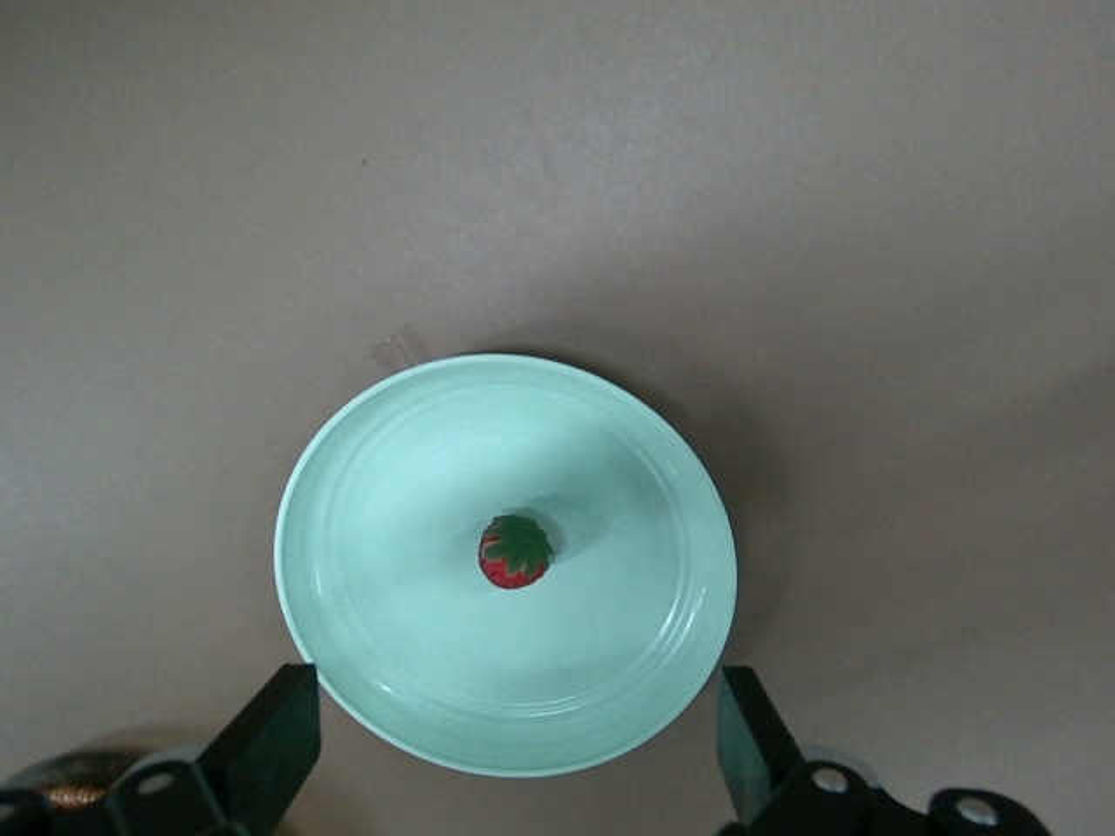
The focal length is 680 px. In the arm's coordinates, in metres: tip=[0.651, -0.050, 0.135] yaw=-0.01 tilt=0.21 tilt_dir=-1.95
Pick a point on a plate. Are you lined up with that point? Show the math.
Plate: at (547, 678)
Going straight down, the gripper lands at: (561, 483)
Error right in the image ≈ -0.008 m
Error up in the image ≈ -0.096 m
Image right, in the arm's axes = (cos(yaw), sin(yaw)) = (cos(-0.01), sin(-0.01)) = (1.000, -0.010)
Image up, in the arm's axes = (-sin(yaw), cos(yaw)) = (0.010, 1.000)
Move = error right × image right + error up × image up = -0.008 × (1.000, -0.010) + (-0.096) × (0.010, 1.000) = (-0.009, -0.096) m
Target = tip + move = (0.651, -0.050) + (-0.009, -0.096) = (0.642, -0.146) m
Length of the move = √((-0.009)² + (-0.096)²) = 0.096 m
Lined up (within 0.02 m)? 0.096 ≥ 0.02, so no
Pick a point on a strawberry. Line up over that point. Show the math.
Strawberry: at (516, 549)
Going straight down, the gripper lands at: (561, 483)
Error right in the image ≈ -0.018 m
Error up in the image ≈ -0.021 m
Image right, in the arm's axes = (cos(yaw), sin(yaw)) = (cos(-0.01), sin(-0.01)) = (1.000, -0.010)
Image up, in the arm's axes = (-sin(yaw), cos(yaw)) = (0.010, 1.000)
Move = error right × image right + error up × image up = -0.018 × (1.000, -0.010) + (-0.021) × (0.010, 1.000) = (-0.018, -0.021) m
Target = tip + move = (0.651, -0.050) + (-0.018, -0.021) = (0.633, -0.071) m
Length of the move = √((-0.018)² + (-0.021)²) = 0.028 m
Already lined up (within 0.02 m)? 0.028 ≥ 0.02, so no
